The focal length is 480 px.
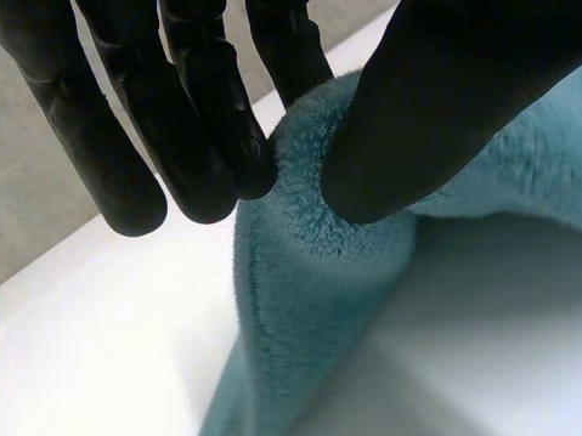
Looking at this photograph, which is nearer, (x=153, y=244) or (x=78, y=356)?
(x=78, y=356)

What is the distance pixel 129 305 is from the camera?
16.33 inches

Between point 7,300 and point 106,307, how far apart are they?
0.234 meters

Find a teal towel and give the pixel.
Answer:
(321,298)

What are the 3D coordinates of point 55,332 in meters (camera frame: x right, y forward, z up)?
(-0.226, 0.441, -0.110)

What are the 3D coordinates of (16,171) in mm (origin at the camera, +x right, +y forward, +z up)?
(-366, 612, 62)

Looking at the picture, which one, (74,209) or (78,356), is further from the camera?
(74,209)

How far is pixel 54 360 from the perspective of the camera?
1.311 ft

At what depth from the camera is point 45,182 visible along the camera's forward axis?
630 millimetres

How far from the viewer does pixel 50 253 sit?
638mm

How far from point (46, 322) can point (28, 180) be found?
0.801 feet

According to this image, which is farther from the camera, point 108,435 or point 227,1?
point 227,1

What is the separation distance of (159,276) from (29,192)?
1.036 ft

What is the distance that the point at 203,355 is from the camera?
314mm

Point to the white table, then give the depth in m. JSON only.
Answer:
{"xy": [91, 419], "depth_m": 0.313}

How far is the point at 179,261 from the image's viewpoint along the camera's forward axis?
436 millimetres

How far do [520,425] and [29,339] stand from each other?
0.443 m

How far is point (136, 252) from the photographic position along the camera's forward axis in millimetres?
499

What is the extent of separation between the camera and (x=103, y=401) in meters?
0.323
